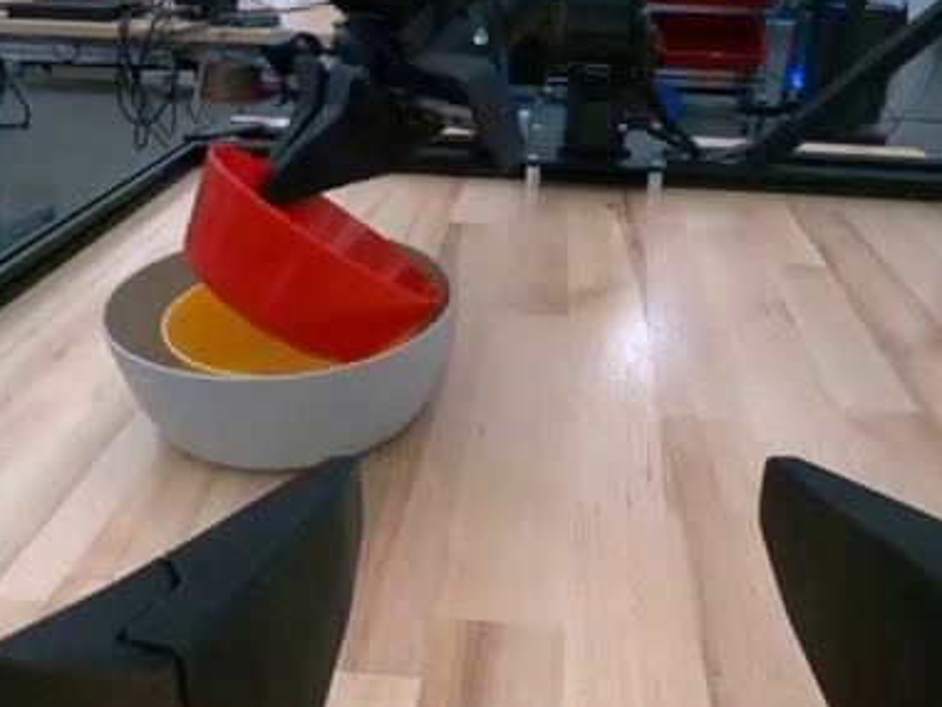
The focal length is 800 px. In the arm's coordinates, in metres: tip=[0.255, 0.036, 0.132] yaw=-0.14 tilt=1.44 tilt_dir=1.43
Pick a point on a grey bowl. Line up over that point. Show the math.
Grey bowl: at (278, 393)
Spot straight below the gripper: below the picture
Offset right in the picture ≈ -0.094 m
Offset up in the picture ≈ 0.184 m
Picture right, in the arm's axes = (cos(yaw), sin(yaw)) = (cos(-0.14), sin(-0.14)) = (0.990, -0.140)
Picture up, in the arm's axes = (-sin(yaw), cos(yaw)) = (0.140, 0.990)
Move = offset right × picture right + offset up × picture up = -0.094 × (0.990, -0.140) + 0.184 × (0.140, 0.990) = (-0.067, 0.195) m
Target = tip + move = (0.255, 0.036) + (-0.067, 0.195) = (0.188, 0.231) m
Length of the move = √((-0.067)² + 0.195²) = 0.206 m
Lined up to begin with (within 0.02 m)? 0.206 ≥ 0.02, so no
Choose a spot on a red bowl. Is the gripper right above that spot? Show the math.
Red bowl: at (311, 256)
Spot straight below the gripper: below the picture
Offset right in the picture ≈ -0.084 m
Offset up in the picture ≈ 0.214 m
Picture right, in the arm's axes = (cos(yaw), sin(yaw)) = (cos(-0.14), sin(-0.14)) = (0.990, -0.140)
Picture up, in the arm's axes = (-sin(yaw), cos(yaw)) = (0.140, 0.990)
Move = offset right × picture right + offset up × picture up = -0.084 × (0.990, -0.140) + 0.214 × (0.140, 0.990) = (-0.053, 0.224) m
Target = tip + move = (0.255, 0.036) + (-0.053, 0.224) = (0.202, 0.260) m
Length of the move = √((-0.053)² + 0.224²) = 0.230 m
Lined up (within 0.02 m)? 0.230 ≥ 0.02, so no
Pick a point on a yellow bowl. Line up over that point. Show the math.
Yellow bowl: at (226, 338)
Spot straight below the gripper: below the picture
Offset right in the picture ≈ -0.133 m
Offset up in the picture ≈ 0.243 m
Picture right, in the arm's axes = (cos(yaw), sin(yaw)) = (cos(-0.14), sin(-0.14)) = (0.990, -0.140)
Picture up, in the arm's axes = (-sin(yaw), cos(yaw)) = (0.140, 0.990)
Move = offset right × picture right + offset up × picture up = -0.133 × (0.990, -0.140) + 0.243 × (0.140, 0.990) = (-0.098, 0.259) m
Target = tip + move = (0.255, 0.036) + (-0.098, 0.259) = (0.157, 0.295) m
Length of the move = √((-0.098)² + 0.259²) = 0.277 m
Lined up to begin with (within 0.02 m)? 0.277 ≥ 0.02, so no
